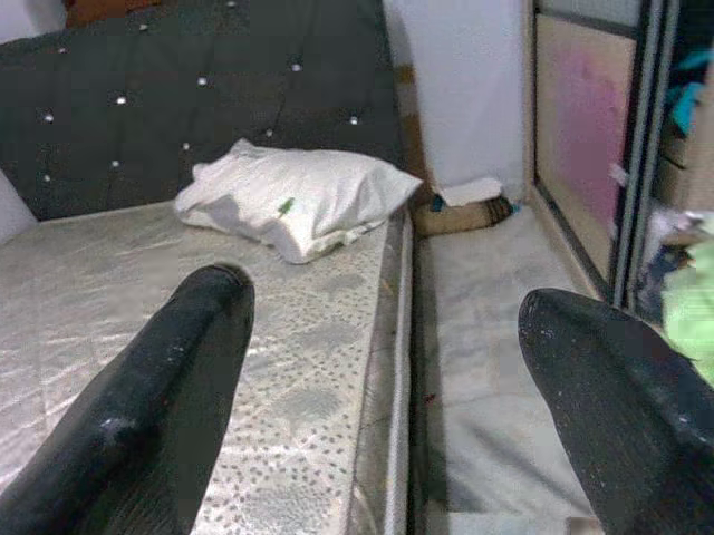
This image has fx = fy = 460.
Let me know whether point 235,279 is farther from the camera than 200 mm. Answer yes or no.
No.
Let me know whether point 616,58 is farther from the camera than 500 mm. Answer yes or no.
Yes.
Let me know whether point 673,46 is farther from the camera than 1900 mm. Answer yes or no.
No.
Let me know whether point 402,235 is farther from the camera than 2300 mm. Answer yes or no.
No.
Let me know whether point 645,58 is farther from the camera than 400 mm. Answer yes or no.
Yes.
Let me know whether point 565,240 is farther from the camera than 830 mm. Answer yes or no.
Yes.
Depth estimate for point 321,268, please. Roughly is fine.
957 mm.
How far would I have to move to get from point 235,279 to point 321,268 in a straight line? Roughly is fine.
864 mm.
